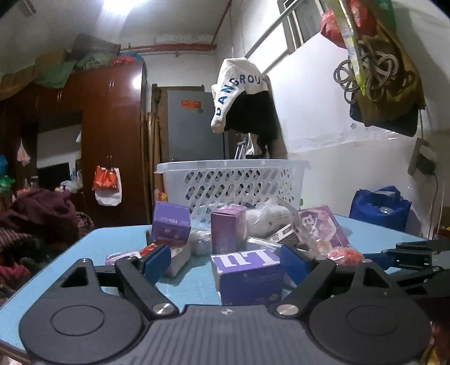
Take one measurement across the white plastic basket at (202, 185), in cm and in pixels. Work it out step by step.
Actual span ≈ 24.6 cm
Opposite edges: (166, 193), (302, 186)
Span in the image = sqrt((302 - 166)^2 + (193 - 186)^2) = 136 px
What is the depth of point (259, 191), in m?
0.358
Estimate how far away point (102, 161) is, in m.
2.139
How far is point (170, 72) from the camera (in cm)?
270.4
